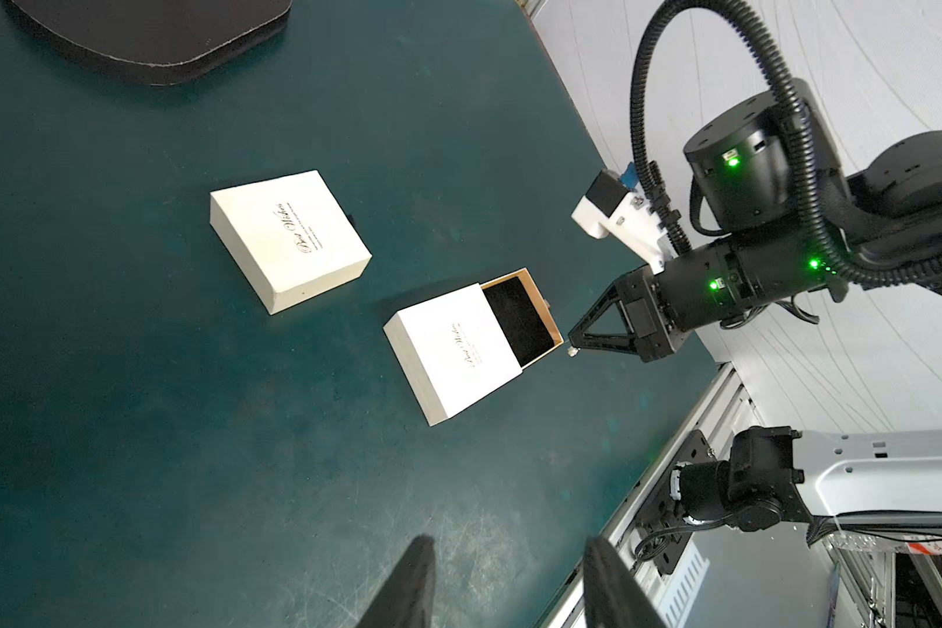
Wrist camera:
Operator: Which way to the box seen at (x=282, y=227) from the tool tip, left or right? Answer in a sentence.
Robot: The box seen at (x=282, y=227) is positioned to the gripper's left.
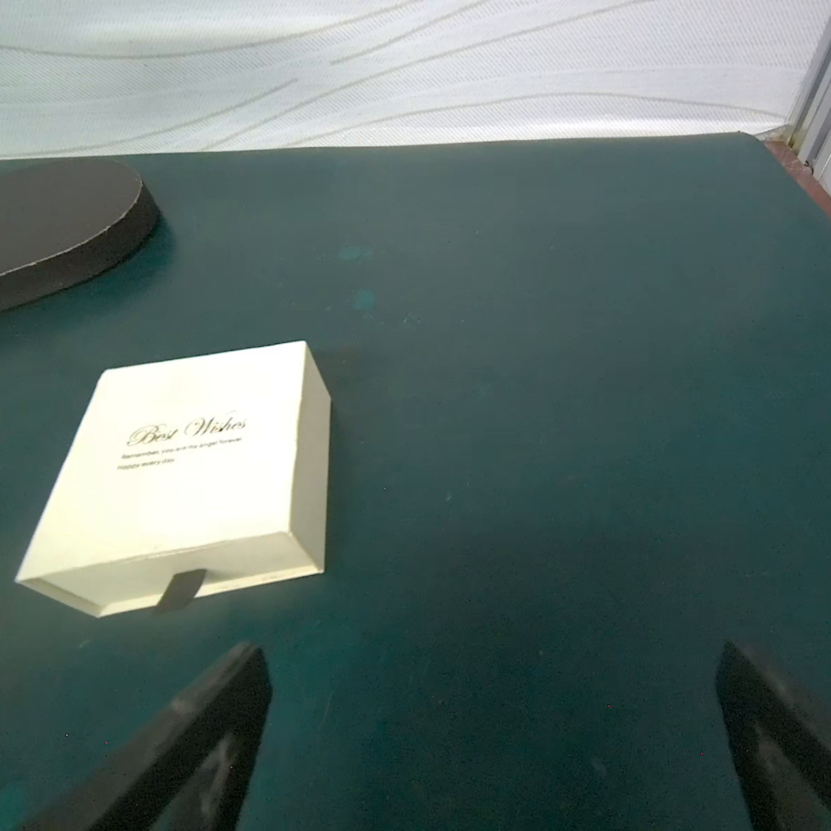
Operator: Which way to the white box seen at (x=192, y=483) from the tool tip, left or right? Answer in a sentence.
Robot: The white box seen at (x=192, y=483) is positioned to the gripper's left.
